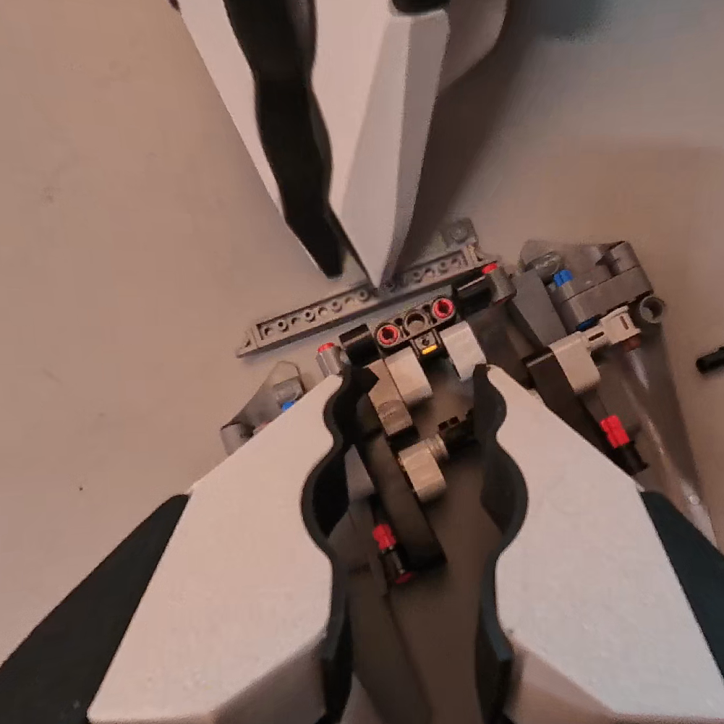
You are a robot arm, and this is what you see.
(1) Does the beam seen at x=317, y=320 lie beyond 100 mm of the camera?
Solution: Yes
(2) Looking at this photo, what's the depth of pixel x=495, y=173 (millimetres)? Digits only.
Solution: 178
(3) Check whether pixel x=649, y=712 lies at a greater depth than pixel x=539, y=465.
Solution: No
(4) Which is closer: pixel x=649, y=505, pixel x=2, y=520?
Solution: pixel x=649, y=505
